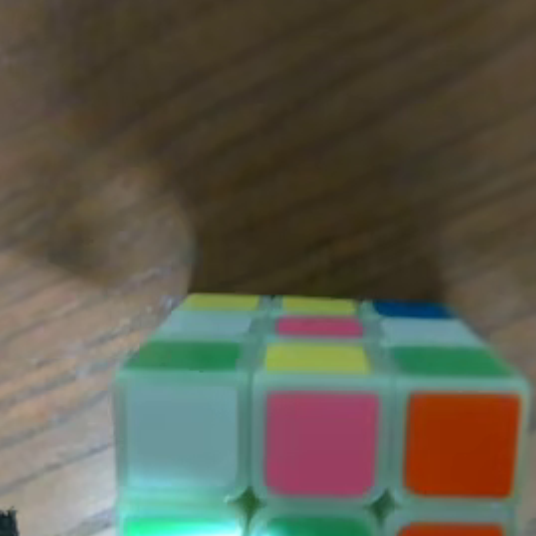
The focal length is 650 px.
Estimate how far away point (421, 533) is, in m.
0.089
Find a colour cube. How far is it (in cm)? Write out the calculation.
Pixel: (323, 415)
Opposite edges: (120, 493), (517, 493)
Size in pixels = 517 - 120 = 397 px
Actual size ≈ 5.4 cm
Depth = focal length · actual size / size in pixels = 650 · 5.4 / 397 = 8.8 cm
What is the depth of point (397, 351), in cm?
9.7
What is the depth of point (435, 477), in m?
0.087
